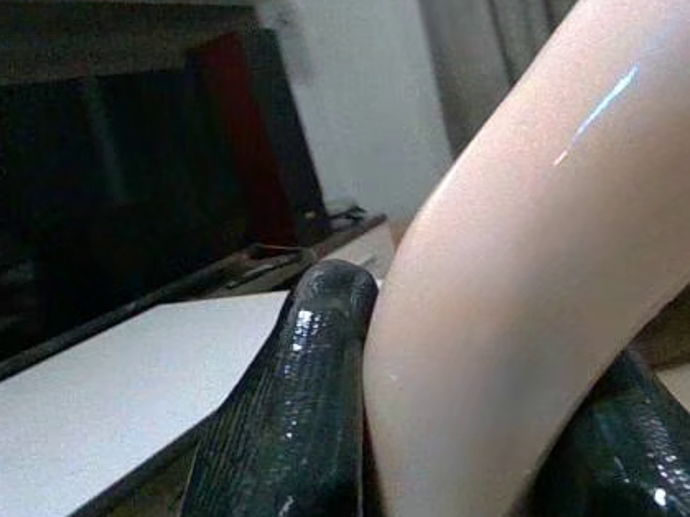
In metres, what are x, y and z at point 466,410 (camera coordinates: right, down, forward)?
(0.012, 0.014, 0.063)

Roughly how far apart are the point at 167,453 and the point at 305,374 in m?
0.76

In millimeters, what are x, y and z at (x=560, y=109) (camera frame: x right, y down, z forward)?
(19, -13, 59)

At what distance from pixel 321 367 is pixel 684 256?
0.04 m

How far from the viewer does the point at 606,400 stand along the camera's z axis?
0.06m

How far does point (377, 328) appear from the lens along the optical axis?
7.0 cm

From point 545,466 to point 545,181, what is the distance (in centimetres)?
2.8

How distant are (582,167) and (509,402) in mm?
23

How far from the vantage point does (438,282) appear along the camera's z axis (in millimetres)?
63

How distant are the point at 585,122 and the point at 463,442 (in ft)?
0.10

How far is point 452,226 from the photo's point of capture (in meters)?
0.06

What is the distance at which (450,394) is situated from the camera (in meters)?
0.06

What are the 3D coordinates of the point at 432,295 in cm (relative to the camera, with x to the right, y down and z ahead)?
(0.8, 0.3, 6.4)

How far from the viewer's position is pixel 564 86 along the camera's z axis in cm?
5.9

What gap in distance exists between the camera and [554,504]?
0.07 metres

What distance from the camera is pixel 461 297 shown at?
0.06m

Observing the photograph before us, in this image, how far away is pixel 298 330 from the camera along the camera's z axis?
71mm
